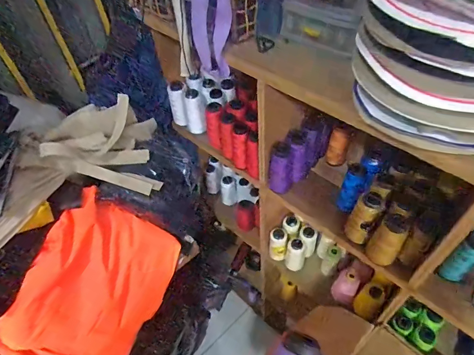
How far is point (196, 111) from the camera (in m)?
0.777
